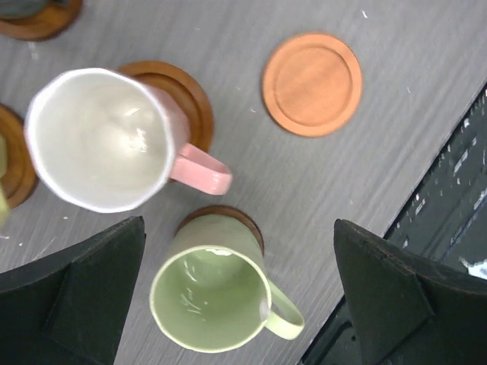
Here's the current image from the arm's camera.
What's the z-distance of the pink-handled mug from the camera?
27.3 centimetres

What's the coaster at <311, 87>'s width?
8.8 centimetres

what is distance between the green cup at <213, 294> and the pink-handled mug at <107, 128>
17.6 centimetres

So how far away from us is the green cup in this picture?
31.0 centimetres

